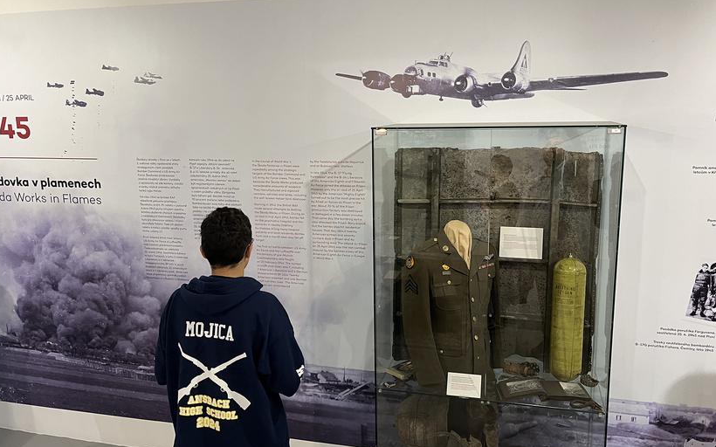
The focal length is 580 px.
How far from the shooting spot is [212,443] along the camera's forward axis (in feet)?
6.90

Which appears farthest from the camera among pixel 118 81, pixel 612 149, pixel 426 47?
pixel 118 81

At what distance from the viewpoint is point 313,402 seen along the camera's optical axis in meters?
3.44

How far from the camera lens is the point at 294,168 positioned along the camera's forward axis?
3246mm

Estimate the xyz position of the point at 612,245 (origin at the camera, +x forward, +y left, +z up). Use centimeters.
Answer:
(246, -108, -9)

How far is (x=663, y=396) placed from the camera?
9.50 feet

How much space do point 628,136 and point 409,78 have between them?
3.56 feet

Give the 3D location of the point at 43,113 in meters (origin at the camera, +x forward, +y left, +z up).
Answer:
(3.60, 1.94, 0.67)

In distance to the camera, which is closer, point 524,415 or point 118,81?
point 524,415

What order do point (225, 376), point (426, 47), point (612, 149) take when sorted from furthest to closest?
point (426, 47)
point (612, 149)
point (225, 376)

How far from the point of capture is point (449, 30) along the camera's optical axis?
287 centimetres

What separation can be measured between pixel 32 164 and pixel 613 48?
342 cm

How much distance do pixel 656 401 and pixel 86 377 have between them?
3439 mm

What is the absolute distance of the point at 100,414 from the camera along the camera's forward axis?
3.86m

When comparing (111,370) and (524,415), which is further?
(111,370)

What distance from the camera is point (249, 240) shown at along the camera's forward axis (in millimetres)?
2107

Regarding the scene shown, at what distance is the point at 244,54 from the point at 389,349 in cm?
177

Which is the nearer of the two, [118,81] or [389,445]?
[389,445]

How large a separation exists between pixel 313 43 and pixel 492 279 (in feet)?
5.12

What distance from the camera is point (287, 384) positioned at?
2.09m

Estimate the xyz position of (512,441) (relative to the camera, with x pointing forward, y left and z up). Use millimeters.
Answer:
(2656, -708, -1001)

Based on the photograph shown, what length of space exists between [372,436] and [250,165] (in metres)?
1.71

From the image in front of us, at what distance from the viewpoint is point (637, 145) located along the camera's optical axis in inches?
108
